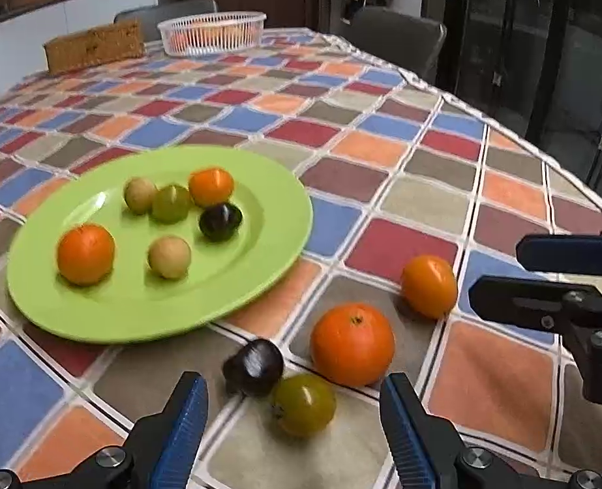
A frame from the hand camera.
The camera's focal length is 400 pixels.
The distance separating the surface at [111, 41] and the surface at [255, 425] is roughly 0.988m.
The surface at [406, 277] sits 0.222m from the camera.
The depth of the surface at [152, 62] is 0.791m.
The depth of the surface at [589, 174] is 1.136m.
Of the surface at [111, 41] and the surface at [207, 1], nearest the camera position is the surface at [111, 41].
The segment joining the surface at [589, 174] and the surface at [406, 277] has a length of 1.354m.
